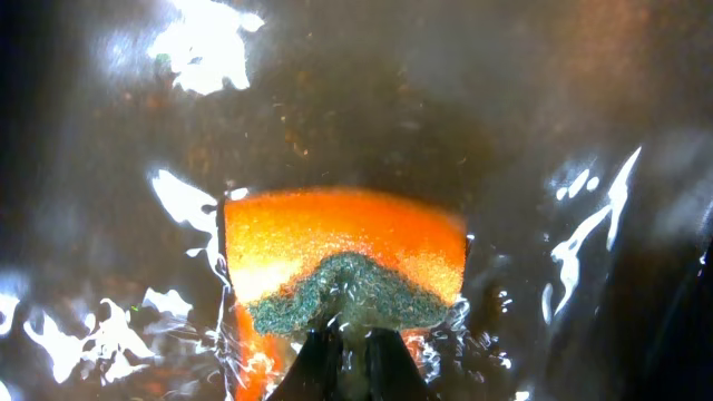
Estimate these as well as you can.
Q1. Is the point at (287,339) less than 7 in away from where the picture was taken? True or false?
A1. true

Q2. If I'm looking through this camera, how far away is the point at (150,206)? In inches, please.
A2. 3.5 in

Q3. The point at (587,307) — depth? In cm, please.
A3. 9.6 cm

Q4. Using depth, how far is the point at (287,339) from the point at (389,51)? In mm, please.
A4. 75 mm

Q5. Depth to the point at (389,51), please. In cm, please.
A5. 8.3 cm

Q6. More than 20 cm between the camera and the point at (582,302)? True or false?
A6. false

